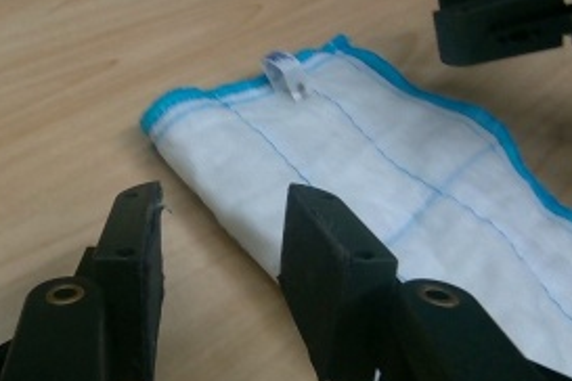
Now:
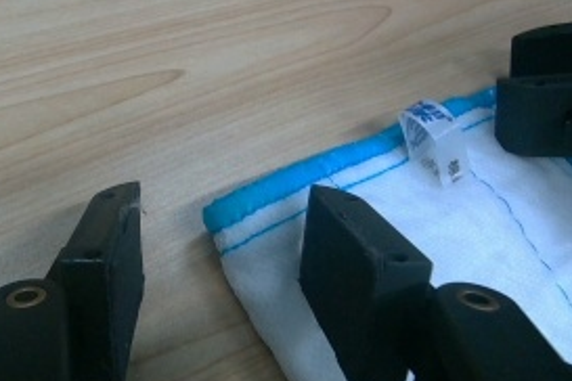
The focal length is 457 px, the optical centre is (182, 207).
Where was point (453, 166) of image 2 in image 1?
[299, 86]
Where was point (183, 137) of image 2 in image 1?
[122, 97]
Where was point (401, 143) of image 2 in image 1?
[267, 80]
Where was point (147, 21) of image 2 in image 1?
[90, 33]
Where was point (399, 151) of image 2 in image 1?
[266, 85]
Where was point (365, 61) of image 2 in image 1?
[249, 42]
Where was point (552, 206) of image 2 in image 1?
[375, 106]
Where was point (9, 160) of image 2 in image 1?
[11, 121]
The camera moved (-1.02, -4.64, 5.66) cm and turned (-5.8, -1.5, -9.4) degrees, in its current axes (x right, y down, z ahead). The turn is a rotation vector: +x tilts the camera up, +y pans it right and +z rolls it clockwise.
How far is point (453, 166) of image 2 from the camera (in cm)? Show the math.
Match in image 1: (299, 86)
Lens distortion: small
With the camera's turn undone = (299, 86) rotated by (5.8, 1.5, 9.4) degrees = (338, 57)
Parallax in x = 338 - 453 = -115 px
Pixels from centre = 338 - 182 = 156 px
Depth = (focal length · move right - pixels from centre · move ahead) / parallax = (457 · (-1.02) - 156 · 5.66) / (-115) = (-466.14 - 882.96) / (-115) = -1349.1 / (-115) = 11.7 cm
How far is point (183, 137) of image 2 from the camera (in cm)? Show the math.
Match in image 1: (122, 97)
Lens distortion: small
With the camera's turn undone = (122, 97) rotated by (5.8, 1.5, 9.4) degrees = (156, 40)
Parallax in y = 40 - 137 = -97 px
Pixels from centre = 40 - 207 = -167 px
Depth = (focal length · move down - pixels from centre · move ahead) / parallax = (457 · (-4.64) - (-167) · 5.66) / (-97) = (-2120.48 - (-945.22)) / (-97) = -1175.26 / (-97) = 12.1 cm
